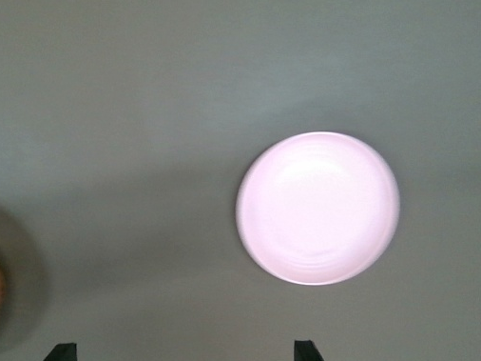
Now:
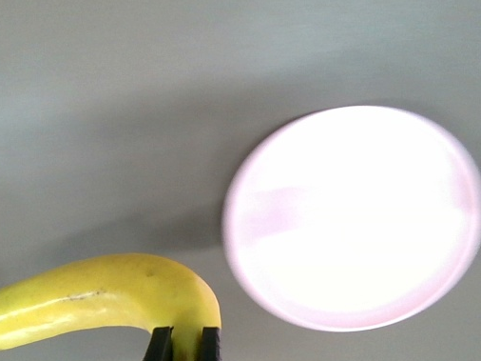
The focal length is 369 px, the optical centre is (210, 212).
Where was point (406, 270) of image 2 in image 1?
[356, 238]
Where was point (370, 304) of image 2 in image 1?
[335, 264]
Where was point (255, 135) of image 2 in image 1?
[254, 151]
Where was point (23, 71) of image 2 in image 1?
[99, 111]
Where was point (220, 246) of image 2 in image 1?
[231, 229]
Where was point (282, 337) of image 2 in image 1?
[276, 298]
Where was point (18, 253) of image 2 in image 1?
[78, 243]
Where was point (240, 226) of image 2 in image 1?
[247, 210]
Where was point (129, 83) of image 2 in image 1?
[173, 118]
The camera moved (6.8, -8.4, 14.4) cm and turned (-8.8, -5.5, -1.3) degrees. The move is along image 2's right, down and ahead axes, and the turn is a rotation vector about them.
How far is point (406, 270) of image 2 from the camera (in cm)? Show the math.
Match in image 1: (356, 238)
Lens distortion: small
With the camera's turn undone = (356, 238) rotated by (8.8, 5.5, 1.3) degrees = (399, 185)
Shift in y = 185 - 270 = -85 px
Pixels from centre = 185 - 212 = -27 px
Depth = (focal length * move down - pixels from centre * move ahead) / shift = (369 * (-8.4) - (-27) * 14.4) / (-85) = (-3099.6 - (-388.8)) / (-85) = -2710.8 / (-85) = 31.9 cm
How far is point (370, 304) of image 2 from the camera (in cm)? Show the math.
Match in image 1: (335, 264)
Lens distortion: small
With the camera's turn undone = (335, 264) rotated by (8.8, 5.5, 1.3) degrees = (374, 211)
Shift in y = 211 - 304 = -93 px
Pixels from centre = 211 - 212 = -1 px
Depth = (focal length * move down - pixels from centre * move ahead) / shift = (369 * (-8.4) - (-1) * 14.4) / (-93) = (-3099.6 - (-14.4)) / (-93) = -3085.2 / (-93) = 33.2 cm
